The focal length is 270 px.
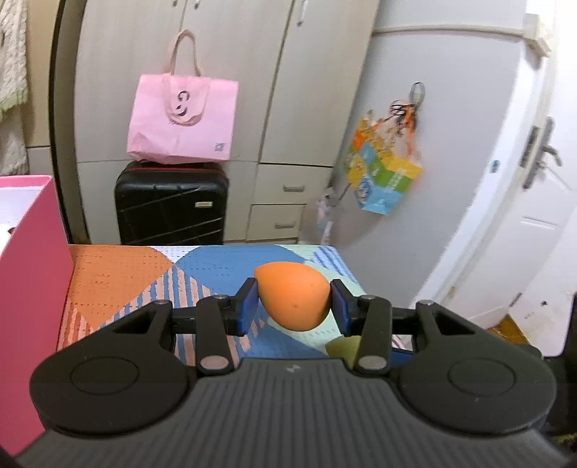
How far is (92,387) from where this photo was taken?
40mm

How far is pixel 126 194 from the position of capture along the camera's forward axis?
0.658 m

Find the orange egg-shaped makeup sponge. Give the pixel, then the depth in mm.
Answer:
[292, 295], 140 mm

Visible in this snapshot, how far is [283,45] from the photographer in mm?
780

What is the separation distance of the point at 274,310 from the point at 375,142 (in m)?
0.716

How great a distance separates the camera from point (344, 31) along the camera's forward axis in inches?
31.89

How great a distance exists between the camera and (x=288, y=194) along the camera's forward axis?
3.780ft

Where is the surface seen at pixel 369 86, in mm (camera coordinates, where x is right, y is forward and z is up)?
(308, 938, 535)

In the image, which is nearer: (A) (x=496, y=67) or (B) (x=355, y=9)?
(A) (x=496, y=67)

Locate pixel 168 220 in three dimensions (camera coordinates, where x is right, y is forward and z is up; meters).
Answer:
(-0.362, 0.740, 0.005)

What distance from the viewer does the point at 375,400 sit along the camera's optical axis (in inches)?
1.76

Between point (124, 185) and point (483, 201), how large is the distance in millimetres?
965

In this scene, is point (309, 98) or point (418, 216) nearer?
point (418, 216)

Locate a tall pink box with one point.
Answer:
[30, 306]

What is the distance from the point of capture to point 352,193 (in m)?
1.052

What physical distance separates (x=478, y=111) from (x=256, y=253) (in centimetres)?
62.2

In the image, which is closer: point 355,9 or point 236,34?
point 236,34

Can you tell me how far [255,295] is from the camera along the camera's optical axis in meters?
0.145

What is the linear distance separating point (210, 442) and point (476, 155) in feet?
2.324
